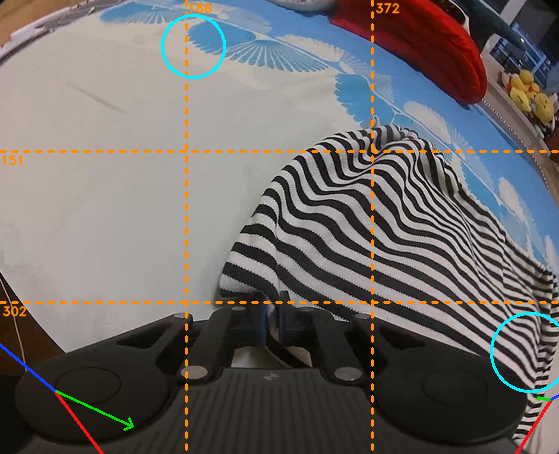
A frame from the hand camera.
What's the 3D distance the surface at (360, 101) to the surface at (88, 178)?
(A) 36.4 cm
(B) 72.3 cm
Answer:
A
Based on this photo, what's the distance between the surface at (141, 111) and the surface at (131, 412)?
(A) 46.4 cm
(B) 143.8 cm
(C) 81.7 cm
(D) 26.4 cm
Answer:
D
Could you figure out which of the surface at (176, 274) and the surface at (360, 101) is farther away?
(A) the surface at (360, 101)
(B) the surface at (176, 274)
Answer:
A
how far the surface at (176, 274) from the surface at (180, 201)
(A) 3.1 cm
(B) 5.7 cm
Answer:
B
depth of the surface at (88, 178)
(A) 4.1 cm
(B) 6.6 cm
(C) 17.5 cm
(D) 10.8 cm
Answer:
C
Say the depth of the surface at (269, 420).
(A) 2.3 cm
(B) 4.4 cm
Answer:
B
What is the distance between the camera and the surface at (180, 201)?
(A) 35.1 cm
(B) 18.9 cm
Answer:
B
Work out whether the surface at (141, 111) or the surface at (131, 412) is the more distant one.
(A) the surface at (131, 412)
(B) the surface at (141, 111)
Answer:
B
